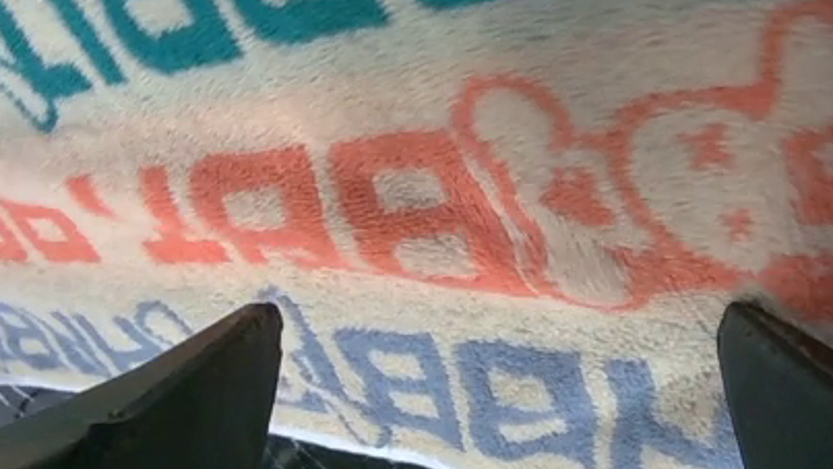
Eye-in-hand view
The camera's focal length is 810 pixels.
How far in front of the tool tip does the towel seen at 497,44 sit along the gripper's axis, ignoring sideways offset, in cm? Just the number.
2.6
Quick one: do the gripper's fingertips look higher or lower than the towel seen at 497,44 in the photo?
lower
